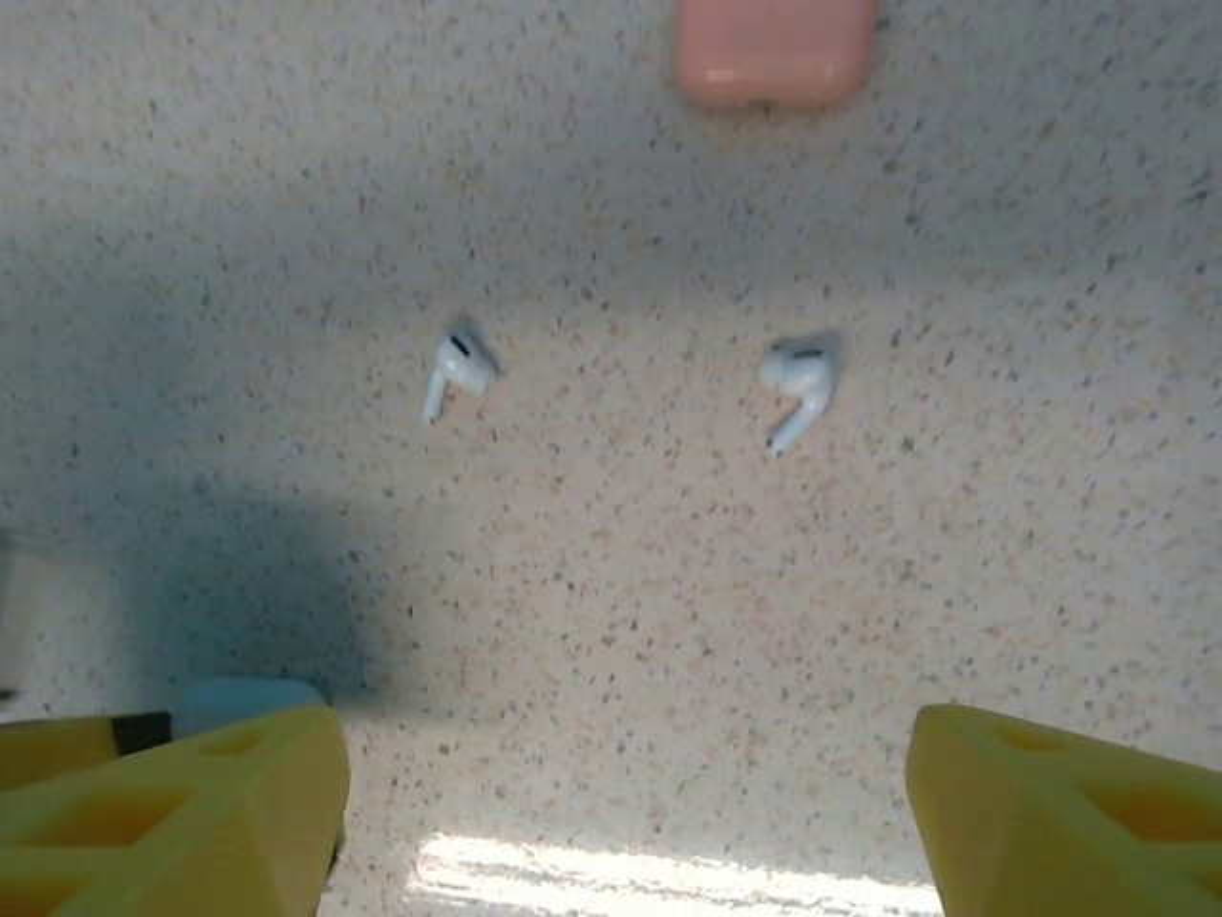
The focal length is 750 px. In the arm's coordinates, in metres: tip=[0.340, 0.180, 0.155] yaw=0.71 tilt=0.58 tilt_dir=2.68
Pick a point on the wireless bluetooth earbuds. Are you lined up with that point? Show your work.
Wireless bluetooth earbuds: at (455, 367)
Spot straight below the gripper: (738, 610)
Offset right in the image ≈ -0.089 m
Offset up in the image ≈ 0.079 m
Image right, in the arm's axes = (cos(yaw), sin(yaw)) = (cos(0.71), sin(0.71)) = (0.758, 0.652)
Image up, in the arm's axes = (-sin(yaw), cos(yaw)) = (-0.652, 0.758)
Move = offset right · image right + offset up · image up = -0.089 · (0.758, 0.652) + 0.079 · (-0.652, 0.758) = (-0.119, 0.002) m
Target = tip + move = (0.340, 0.180) + (-0.119, 0.002) = (0.221, 0.182) m
Distance to move = √((-0.119)² + 0.002²) = 0.119 m
Lined up (within 0.02 m)? 0.119 ≥ 0.02, so no
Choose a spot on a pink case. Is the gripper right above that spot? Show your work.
Pink case: at (774, 48)
Spot straight below the gripper: (738, 610)
Offset right in the image ≈ 0.017 m
Offset up in the image ≈ 0.164 m
Image right, in the arm's axes = (cos(yaw), sin(yaw)) = (cos(0.71), sin(0.71)) = (0.758, 0.652)
Image up, in the arm's axes = (-sin(yaw), cos(yaw)) = (-0.652, 0.758)
Move = offset right · image right + offset up · image up = 0.017 · (0.758, 0.652) + 0.164 · (-0.652, 0.758) = (-0.094, 0.135) m
Target = tip + move = (0.340, 0.180) + (-0.094, 0.135) = (0.246, 0.315) m
Distance to move = √((-0.094)² + 0.135²) = 0.165 m
Lined up (within 0.02 m)? 0.165 ≥ 0.02, so no
